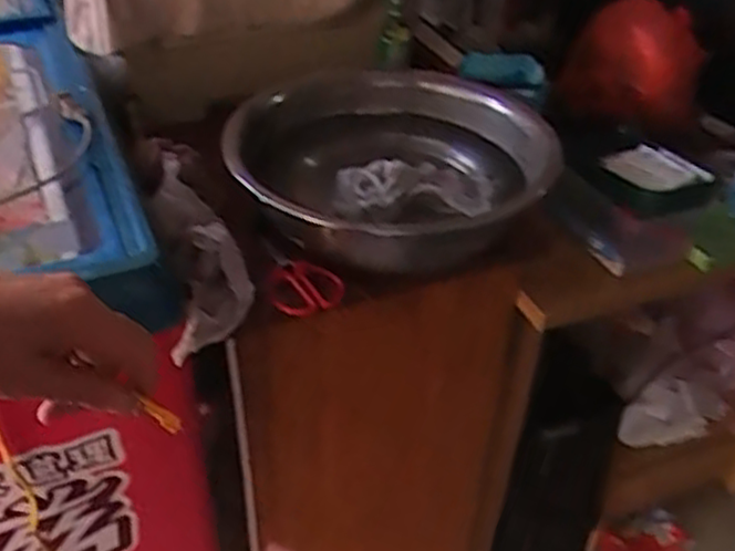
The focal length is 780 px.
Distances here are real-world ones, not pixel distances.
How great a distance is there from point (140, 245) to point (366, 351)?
25.6 centimetres

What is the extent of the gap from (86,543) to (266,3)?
661mm

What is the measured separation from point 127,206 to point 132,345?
32.3 cm

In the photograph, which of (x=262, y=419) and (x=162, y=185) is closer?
(x=162, y=185)

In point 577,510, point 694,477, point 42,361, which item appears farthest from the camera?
point 694,477

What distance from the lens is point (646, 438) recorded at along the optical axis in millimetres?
1261

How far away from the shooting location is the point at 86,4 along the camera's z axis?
0.89 m

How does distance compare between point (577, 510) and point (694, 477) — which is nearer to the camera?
point (577, 510)

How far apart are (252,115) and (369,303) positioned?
0.808ft

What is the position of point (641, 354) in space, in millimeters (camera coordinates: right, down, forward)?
(439, 127, 1243)

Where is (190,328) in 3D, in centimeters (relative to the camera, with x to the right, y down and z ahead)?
(-15.1, 4.5, 66.3)

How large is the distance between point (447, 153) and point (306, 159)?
0.549ft

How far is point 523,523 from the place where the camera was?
1.16m

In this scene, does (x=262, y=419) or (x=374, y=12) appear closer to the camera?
(x=262, y=419)

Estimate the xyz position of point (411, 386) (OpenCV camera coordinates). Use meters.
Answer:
(0.047, 0.120, 0.839)

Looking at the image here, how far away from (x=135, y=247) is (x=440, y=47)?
664mm

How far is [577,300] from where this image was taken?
2.826 feet

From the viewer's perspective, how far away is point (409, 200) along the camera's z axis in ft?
2.55

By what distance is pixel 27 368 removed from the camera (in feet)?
1.25

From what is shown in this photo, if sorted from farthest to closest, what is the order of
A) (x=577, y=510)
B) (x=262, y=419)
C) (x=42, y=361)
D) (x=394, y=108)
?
1. (x=577, y=510)
2. (x=394, y=108)
3. (x=262, y=419)
4. (x=42, y=361)

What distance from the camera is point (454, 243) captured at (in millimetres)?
720

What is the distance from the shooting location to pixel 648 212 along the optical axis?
2.929 feet

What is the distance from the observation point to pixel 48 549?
2.444 feet
